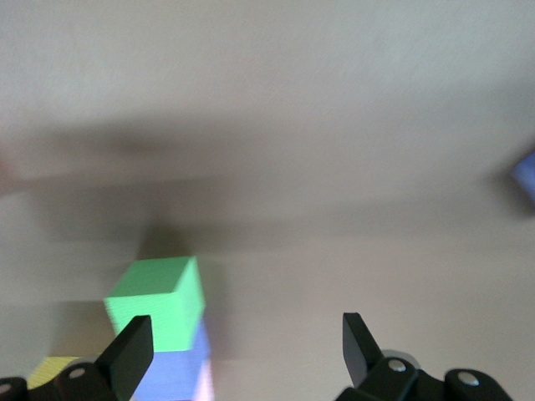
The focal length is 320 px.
Prompt: Which piece, left or right, would the green block seen at (162, 288) land in if the picture were sliced top to bottom at a point between the yellow block seen at (53, 365) and the green block seen at (162, 288)?
A. left
B. right
Response: B

Prompt: If a level laser beam moves downward across the image from its top, which of the green block seen at (162, 288) or the yellow block seen at (53, 365) does it cross first?
A. the yellow block
B. the green block
Response: B

Prompt: If a scanner read the photo column by column starting from the left, which would it reach first: the yellow block seen at (53, 365) or the blue block seen at (170, 379)?
A. the yellow block
B. the blue block
Response: A

Prompt: After a quarter turn clockwise of the image, which of the green block seen at (162, 288) or the yellow block seen at (53, 365) lies closer to the right edge?
A. the green block
B. the yellow block
Response: A

